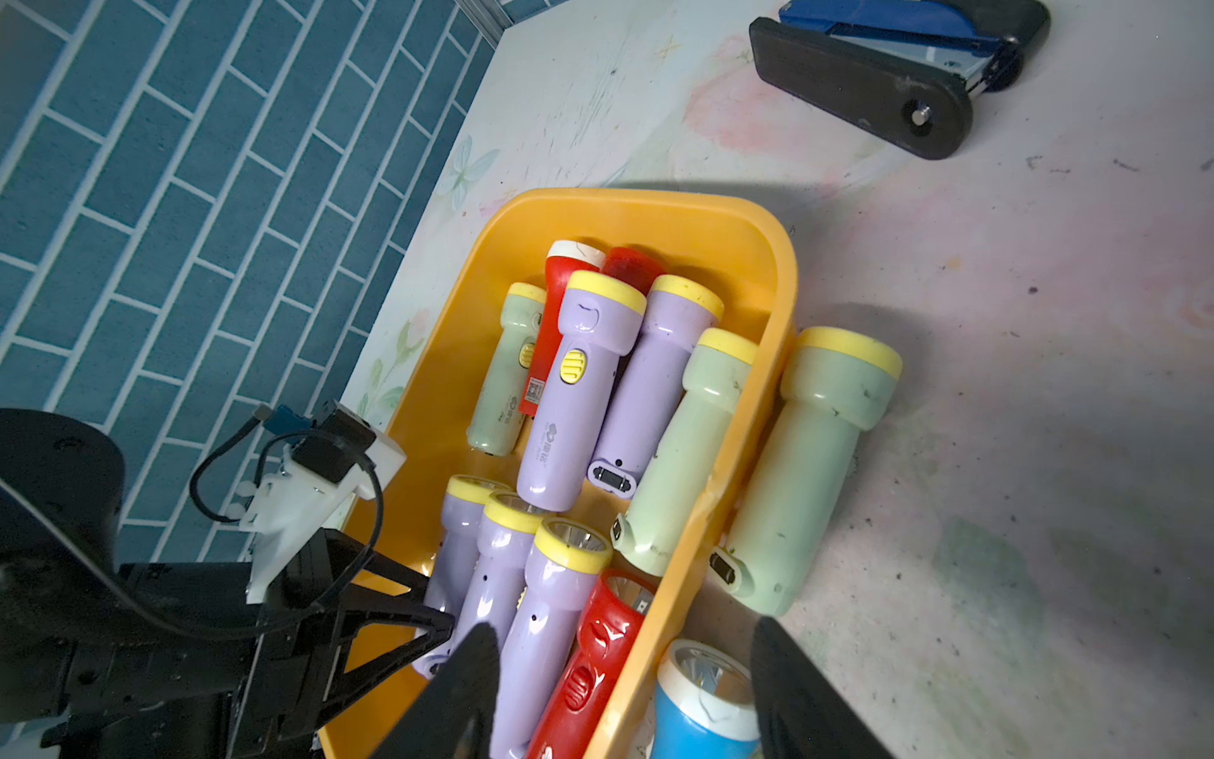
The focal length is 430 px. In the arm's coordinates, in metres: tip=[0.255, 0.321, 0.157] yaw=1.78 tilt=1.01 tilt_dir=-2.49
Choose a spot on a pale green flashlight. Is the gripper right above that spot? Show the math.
Pale green flashlight: at (808, 460)
Spot straight below the gripper: (784, 615)
Gap right in the picture ≈ 0.028 m
Gap up in the picture ≈ 0.059 m
Picture right, in the arm's axes = (cos(yaw), sin(yaw)) = (cos(1.78), sin(1.78)) = (-0.208, 0.978)
Picture up, in the arm's axes = (-sin(yaw), cos(yaw)) = (-0.978, -0.208)
Move = gap right * picture right + gap up * picture up = 0.028 * (-0.208, 0.978) + 0.059 * (-0.978, -0.208) = (-0.064, 0.015) m
Goal = tip + move = (0.255, 0.321) + (-0.064, 0.015) = (0.191, 0.336) m
Distance to move = sqrt((-0.064)^2 + 0.015^2) = 0.066 m
Lined up (within 0.02 m)? 0.066 >= 0.02, so no
